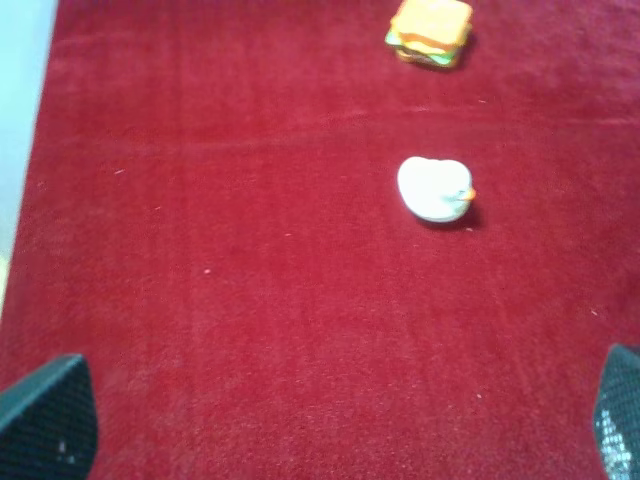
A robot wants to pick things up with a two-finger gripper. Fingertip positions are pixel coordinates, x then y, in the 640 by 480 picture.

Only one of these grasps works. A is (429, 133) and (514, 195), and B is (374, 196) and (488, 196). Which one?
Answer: B

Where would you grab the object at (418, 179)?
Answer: [[380, 184], [483, 208]]

